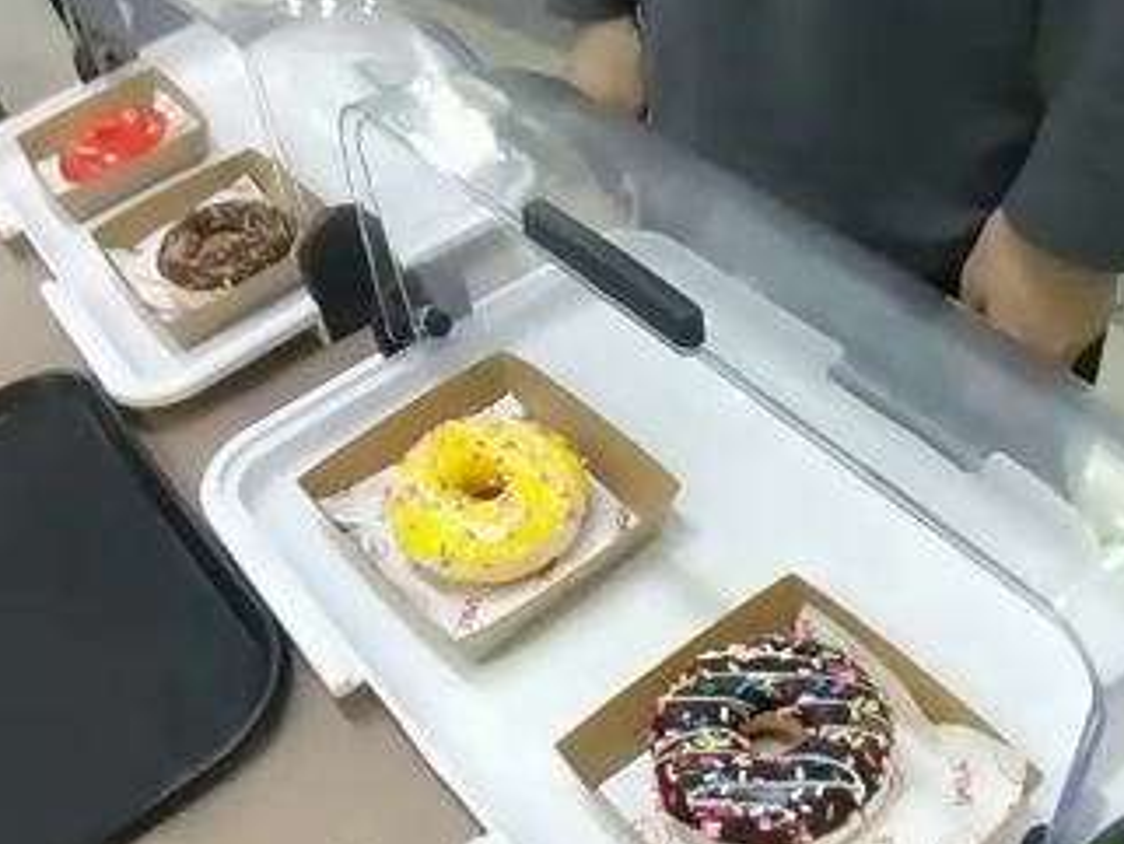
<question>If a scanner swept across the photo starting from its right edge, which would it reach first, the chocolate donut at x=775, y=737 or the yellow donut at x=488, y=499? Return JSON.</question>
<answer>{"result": "the chocolate donut"}</answer>
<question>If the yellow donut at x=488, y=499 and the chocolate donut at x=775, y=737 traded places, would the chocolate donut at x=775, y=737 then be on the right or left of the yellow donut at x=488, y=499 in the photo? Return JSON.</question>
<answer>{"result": "left"}</answer>
